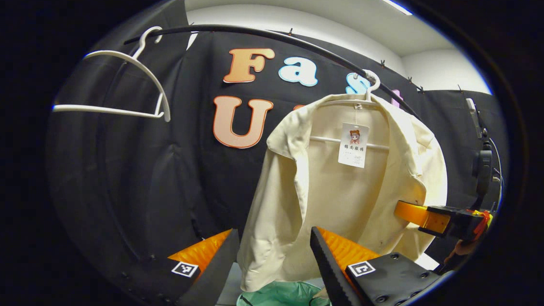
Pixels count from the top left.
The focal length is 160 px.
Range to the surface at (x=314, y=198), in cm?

Around 29.0 cm

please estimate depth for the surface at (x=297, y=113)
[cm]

Around 30.7 cm

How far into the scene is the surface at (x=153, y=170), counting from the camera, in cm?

Around 59.8 cm

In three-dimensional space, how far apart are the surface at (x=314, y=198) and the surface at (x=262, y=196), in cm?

Around 10.8 cm

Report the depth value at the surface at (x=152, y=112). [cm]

Around 55.5 cm

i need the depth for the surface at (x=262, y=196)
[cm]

Around 31.0 cm

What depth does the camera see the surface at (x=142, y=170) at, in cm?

Around 53.1 cm

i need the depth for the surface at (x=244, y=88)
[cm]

Around 79.6 cm

